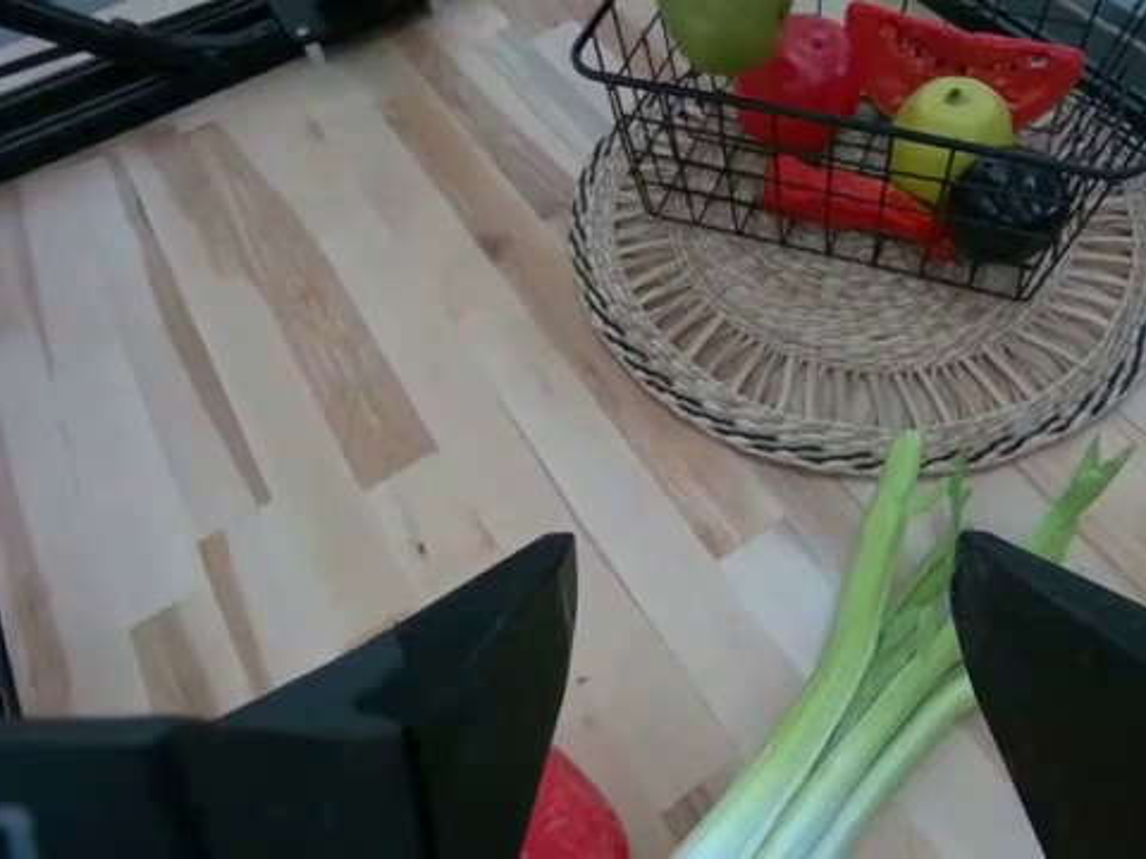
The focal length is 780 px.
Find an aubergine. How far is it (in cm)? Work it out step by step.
Position in the image: (1008, 199)
Opposite edges: (946, 209), (1068, 209)
Span in the image = 1068 - 946 = 122 px
Actual span: about 6.2 cm
Distance = focal length * actual span / span in the image = 780 * 6.2 / 122 = 39.6 cm
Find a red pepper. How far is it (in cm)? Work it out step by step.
Position in the image: (827, 194)
Opposite edges: (768, 180), (943, 228)
Span in the image = sqrt((943 - 768)^2 + (228 - 180)^2) = 181 px
Actual span: about 10.8 cm
Distance = focal length * actual span / span in the image = 780 * 10.8 / 181 = 46.5 cm
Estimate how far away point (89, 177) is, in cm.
57.9
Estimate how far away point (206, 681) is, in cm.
37.8
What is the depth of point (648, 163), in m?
0.532
